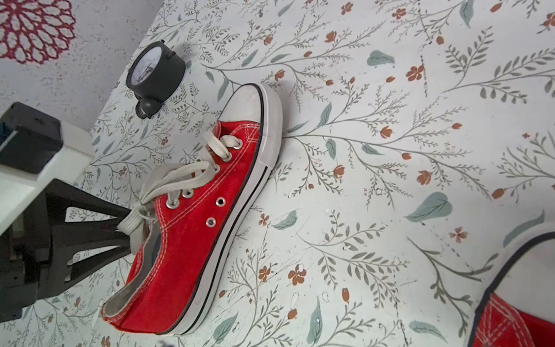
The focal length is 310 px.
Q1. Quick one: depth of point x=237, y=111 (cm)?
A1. 34.7 centimetres

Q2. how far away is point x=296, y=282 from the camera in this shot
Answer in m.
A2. 0.255 metres

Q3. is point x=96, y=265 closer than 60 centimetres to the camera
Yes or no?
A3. Yes

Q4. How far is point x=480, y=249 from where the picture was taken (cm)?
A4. 18.1 centimetres

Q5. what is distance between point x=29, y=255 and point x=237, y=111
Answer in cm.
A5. 20.6 centimetres

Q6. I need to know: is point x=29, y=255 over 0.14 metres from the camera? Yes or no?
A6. Yes

